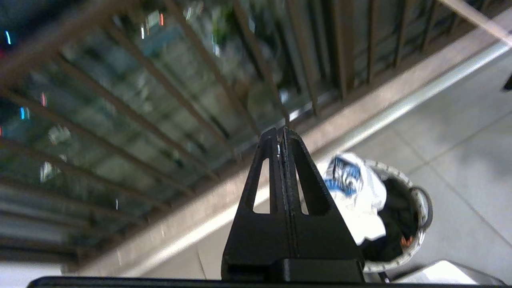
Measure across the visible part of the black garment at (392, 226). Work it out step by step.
True size ≈ 26.6 cm
Edge pixels: (380, 260), (406, 187)
Size in the image = √((406 - 380)² + (260 - 187)²) = 77 px
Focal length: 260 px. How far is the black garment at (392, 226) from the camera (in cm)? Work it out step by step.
Distance from the camera = focal length · true size / size in the image = 260 · 26.6 / 77 = 89.8 cm
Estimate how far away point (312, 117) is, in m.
1.156
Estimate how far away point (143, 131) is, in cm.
84.0
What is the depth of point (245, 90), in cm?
89.1
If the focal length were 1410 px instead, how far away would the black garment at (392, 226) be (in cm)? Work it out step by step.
Distance from the camera = focal length · true size / size in the image = 1410 · 26.6 / 77 = 487.1 cm
